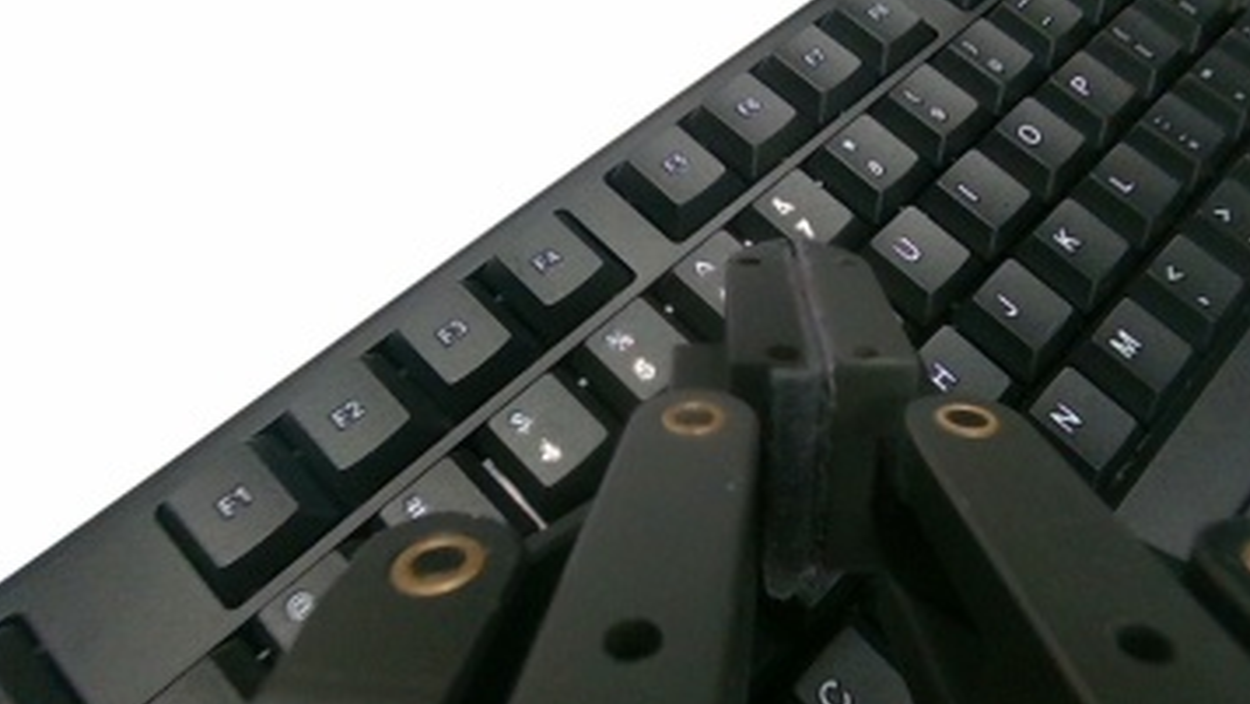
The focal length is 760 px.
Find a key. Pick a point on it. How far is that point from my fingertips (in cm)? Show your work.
Where the fingertips would meet: pixel (769, 345), depth ≈ 10.8 cm
Key: pixel (677, 180), depth ≈ 13.1 cm
Forward = object depth - fingertip depth = 13.1 - 10.8 = 2.3 cm
Right of the fingertips ≈ -1.5 cm
Down from the fingertips ≈ -3.0 cm
Distance = √(forward² + right² + down²) = √(2.3² + (-1.5)² + (-3.0)²) = 4.1 cm
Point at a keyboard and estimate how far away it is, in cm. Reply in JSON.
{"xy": [1129, 155], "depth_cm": 14.3}
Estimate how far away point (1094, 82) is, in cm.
14.9
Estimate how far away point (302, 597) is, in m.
0.100
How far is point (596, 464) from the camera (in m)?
0.112
